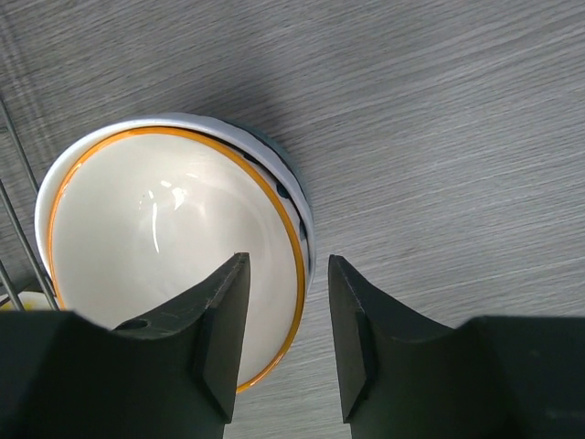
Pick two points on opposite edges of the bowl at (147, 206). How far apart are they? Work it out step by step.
Real size ≈ 11.4 cm
Edge pixels: (47, 174), (303, 296)
Size in pixels = sqrt((303 - 47)^2 + (296 - 174)^2) = 284 px
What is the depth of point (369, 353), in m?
0.070
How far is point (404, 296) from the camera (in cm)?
24.9
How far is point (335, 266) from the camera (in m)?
0.129
